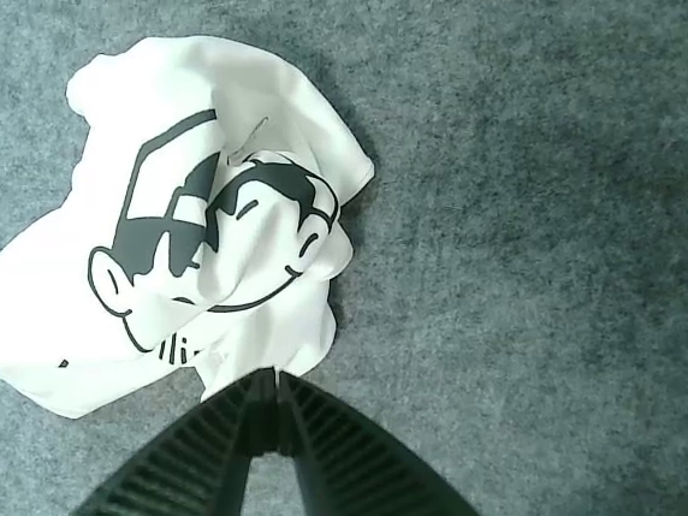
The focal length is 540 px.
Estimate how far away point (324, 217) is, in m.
0.21
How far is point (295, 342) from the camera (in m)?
0.24
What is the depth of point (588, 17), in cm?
23.0
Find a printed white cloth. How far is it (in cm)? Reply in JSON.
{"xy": [191, 251], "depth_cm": 17.9}
